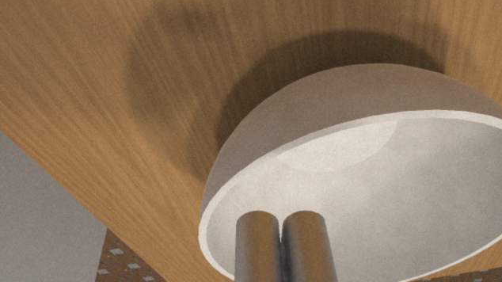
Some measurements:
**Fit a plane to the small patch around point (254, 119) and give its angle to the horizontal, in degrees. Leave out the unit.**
72

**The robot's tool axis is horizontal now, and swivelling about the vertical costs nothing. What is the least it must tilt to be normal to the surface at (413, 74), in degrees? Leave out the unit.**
17

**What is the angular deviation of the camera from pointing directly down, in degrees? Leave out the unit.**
47

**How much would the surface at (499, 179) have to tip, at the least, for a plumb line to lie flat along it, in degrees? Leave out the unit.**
11

